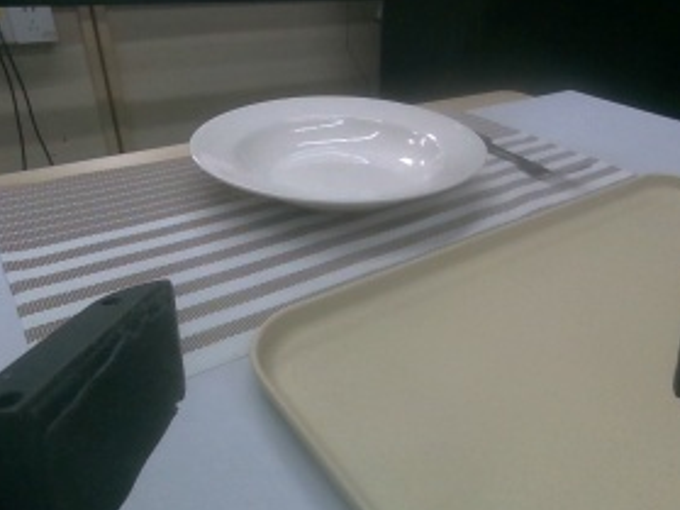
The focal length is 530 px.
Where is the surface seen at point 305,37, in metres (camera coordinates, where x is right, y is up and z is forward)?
(-0.103, 0.668, 1.645)

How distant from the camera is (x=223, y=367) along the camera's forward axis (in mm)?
235

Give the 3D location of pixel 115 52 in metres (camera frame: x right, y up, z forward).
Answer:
(-0.561, 0.508, 1.366)

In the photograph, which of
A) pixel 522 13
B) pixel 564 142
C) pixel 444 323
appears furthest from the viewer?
pixel 522 13

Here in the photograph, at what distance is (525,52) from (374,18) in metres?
0.772

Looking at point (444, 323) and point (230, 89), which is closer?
point (444, 323)

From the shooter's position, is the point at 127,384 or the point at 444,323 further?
the point at 444,323

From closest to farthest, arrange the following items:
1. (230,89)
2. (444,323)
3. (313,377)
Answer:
(313,377) < (444,323) < (230,89)

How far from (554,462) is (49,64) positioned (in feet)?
4.729

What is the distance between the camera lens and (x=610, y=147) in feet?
1.622

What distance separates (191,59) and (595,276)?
1421 millimetres

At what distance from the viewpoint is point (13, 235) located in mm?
329

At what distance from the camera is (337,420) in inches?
8.07

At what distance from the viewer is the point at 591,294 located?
0.280m

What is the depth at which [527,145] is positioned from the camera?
1.616 ft

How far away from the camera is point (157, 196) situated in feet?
1.245

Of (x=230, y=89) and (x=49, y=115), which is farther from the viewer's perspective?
(x=230, y=89)

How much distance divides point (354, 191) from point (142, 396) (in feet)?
1.022

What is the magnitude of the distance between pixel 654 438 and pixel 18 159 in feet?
4.789

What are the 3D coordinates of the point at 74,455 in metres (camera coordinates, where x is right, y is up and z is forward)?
(-0.031, -0.024, 0.064)

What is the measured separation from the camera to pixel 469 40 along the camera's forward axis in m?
1.266

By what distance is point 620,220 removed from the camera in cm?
35.4

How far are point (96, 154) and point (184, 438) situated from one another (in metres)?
1.399
